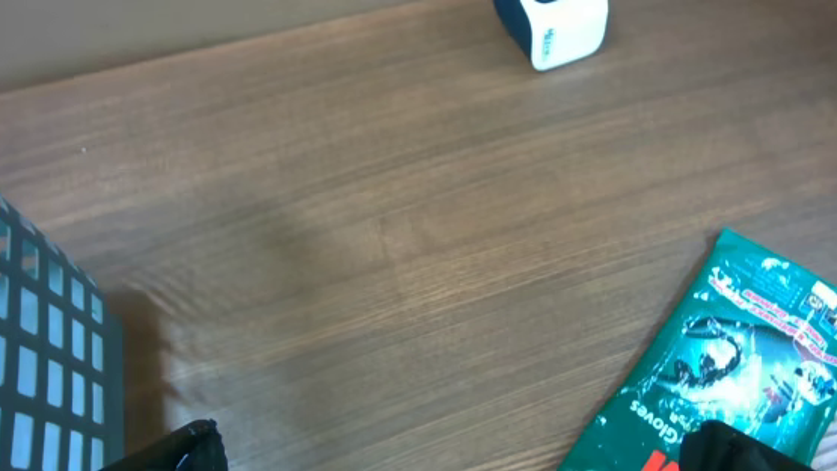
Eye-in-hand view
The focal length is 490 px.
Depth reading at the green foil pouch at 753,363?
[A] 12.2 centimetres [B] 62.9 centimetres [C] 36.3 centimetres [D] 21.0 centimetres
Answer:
[C] 36.3 centimetres
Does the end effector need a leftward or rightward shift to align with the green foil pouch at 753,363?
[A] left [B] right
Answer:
[B] right
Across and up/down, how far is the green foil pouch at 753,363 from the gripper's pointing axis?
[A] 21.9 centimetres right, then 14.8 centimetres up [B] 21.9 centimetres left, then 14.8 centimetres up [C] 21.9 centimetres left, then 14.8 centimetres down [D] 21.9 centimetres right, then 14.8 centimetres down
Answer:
[D] 21.9 centimetres right, then 14.8 centimetres down
